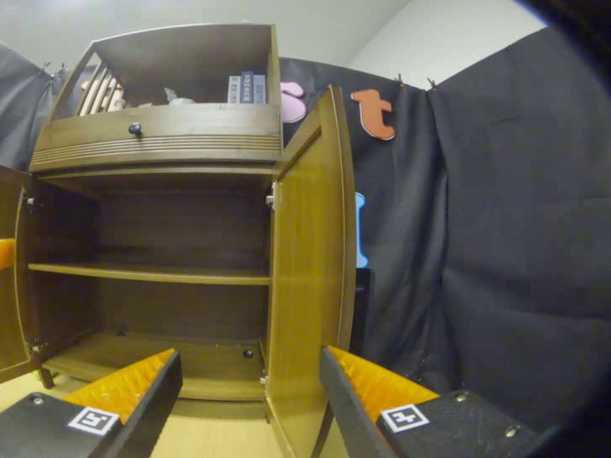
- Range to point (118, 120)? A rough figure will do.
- 16 inches or so.
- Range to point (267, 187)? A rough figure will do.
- 24 inches or so.
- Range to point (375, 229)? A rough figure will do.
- 38 inches or so.
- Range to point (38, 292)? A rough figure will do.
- 14 inches or so.
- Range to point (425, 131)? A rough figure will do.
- 44 inches or so.
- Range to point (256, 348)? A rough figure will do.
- 29 inches or so.
